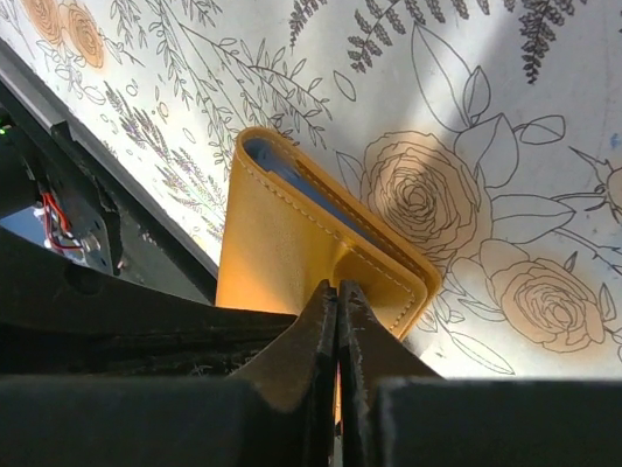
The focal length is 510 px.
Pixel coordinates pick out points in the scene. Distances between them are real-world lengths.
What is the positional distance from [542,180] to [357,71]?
52 mm

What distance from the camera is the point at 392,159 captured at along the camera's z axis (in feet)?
0.433

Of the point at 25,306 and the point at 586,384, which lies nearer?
the point at 586,384

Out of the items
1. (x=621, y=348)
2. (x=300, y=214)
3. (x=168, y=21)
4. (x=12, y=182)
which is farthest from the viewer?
(x=12, y=182)

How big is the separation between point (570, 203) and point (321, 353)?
6.0 centimetres

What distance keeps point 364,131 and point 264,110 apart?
41 mm

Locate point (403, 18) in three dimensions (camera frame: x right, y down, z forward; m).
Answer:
(0.021, -0.048, 0.110)

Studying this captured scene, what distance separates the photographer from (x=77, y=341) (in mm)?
100

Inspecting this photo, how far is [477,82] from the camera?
10.5cm

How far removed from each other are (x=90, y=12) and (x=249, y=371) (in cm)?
18.8

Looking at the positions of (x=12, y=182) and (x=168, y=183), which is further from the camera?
(x=12, y=182)

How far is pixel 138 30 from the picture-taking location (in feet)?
0.628

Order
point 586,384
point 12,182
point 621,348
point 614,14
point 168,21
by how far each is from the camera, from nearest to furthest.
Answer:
point 586,384
point 614,14
point 621,348
point 168,21
point 12,182

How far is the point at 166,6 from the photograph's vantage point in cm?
17.2

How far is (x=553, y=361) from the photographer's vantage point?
0.125m

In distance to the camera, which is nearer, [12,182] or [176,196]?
[176,196]

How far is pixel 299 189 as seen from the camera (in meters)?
0.153

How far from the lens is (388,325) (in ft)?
0.479

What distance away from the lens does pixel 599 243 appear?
0.102 m

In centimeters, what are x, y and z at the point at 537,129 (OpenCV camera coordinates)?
(4.6, -2.1, 10.0)

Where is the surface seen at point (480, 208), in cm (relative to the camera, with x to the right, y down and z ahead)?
(4.1, -0.6, 12.0)

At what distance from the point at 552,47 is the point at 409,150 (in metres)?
0.043
